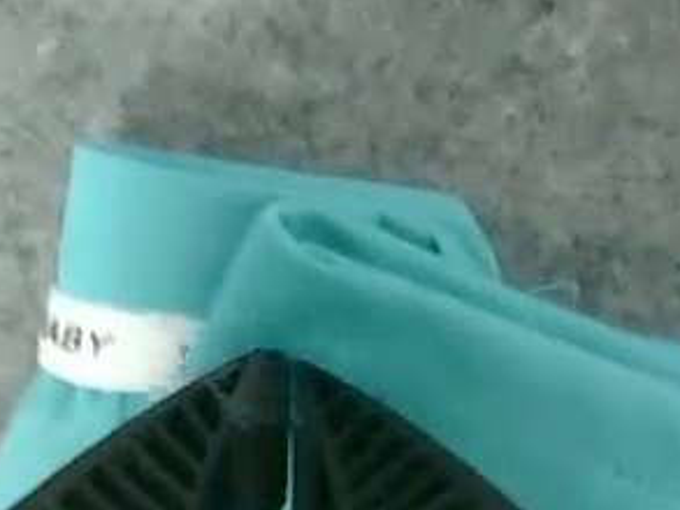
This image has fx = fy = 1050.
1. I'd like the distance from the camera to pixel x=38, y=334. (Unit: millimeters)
142
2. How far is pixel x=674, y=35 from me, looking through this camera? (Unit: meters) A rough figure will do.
0.15
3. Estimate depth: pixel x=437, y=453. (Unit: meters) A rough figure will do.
0.11
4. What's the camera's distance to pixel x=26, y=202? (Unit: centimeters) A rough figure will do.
14
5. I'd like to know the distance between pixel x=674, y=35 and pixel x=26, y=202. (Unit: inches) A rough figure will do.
4
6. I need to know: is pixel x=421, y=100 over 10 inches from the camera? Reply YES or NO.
NO
